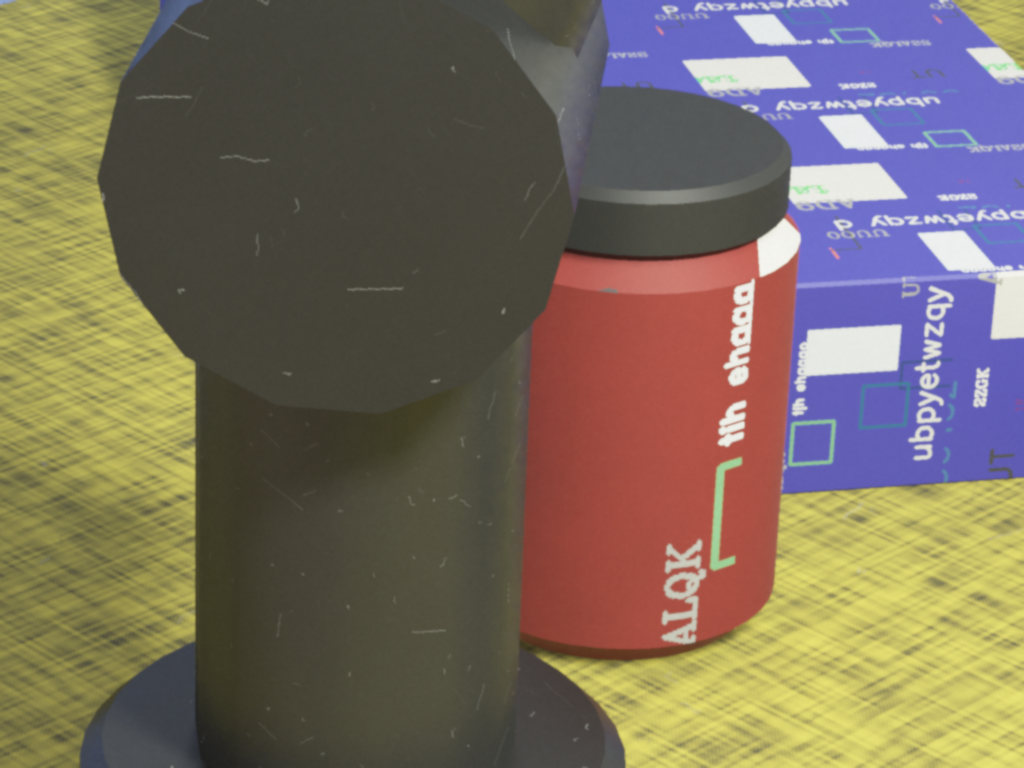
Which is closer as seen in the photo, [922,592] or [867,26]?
[922,592]

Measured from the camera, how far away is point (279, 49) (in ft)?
1.85

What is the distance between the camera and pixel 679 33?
3.173ft

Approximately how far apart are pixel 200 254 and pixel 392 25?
0.05 m

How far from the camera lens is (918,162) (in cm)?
88.6

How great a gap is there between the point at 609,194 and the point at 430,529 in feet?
0.41

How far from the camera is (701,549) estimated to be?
0.75 m

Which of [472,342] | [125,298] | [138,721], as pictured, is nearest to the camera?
[472,342]

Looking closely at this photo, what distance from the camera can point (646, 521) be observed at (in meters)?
0.74

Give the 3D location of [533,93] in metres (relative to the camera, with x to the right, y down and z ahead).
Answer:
(0.003, -0.045, 0.564)

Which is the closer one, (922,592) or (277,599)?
(277,599)

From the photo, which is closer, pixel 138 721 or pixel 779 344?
pixel 138 721

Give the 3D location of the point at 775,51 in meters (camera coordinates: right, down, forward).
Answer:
(0.069, -0.087, 0.957)

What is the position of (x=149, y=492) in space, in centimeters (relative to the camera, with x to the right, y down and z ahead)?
(-8.2, 2.5, 82.5)

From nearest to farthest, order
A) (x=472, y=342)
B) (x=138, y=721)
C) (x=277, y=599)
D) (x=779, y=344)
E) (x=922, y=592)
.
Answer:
1. (x=472, y=342)
2. (x=277, y=599)
3. (x=138, y=721)
4. (x=779, y=344)
5. (x=922, y=592)

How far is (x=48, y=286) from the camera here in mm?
931

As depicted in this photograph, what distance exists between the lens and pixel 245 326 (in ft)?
1.92

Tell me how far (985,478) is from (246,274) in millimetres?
308

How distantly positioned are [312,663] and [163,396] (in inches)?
10.17

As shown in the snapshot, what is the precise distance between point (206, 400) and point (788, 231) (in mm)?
171

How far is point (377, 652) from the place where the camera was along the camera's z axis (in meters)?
0.62

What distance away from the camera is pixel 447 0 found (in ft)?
1.84

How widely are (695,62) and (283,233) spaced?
38.3cm
